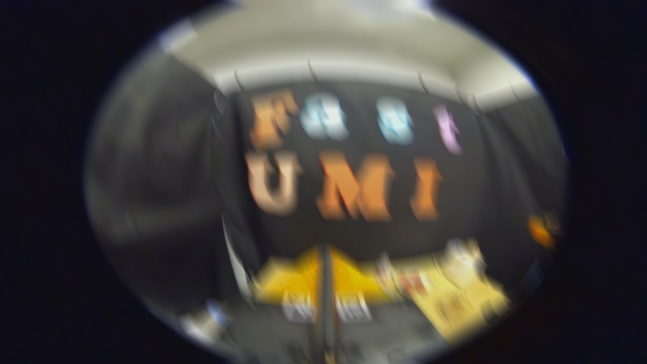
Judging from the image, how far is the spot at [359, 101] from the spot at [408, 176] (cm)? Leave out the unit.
54.4

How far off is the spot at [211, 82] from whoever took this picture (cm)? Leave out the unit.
67.7

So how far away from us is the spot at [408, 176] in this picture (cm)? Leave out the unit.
78.4

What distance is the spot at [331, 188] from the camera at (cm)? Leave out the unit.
80.5

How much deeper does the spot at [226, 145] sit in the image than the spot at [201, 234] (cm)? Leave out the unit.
20.1

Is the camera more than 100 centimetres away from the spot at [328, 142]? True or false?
false

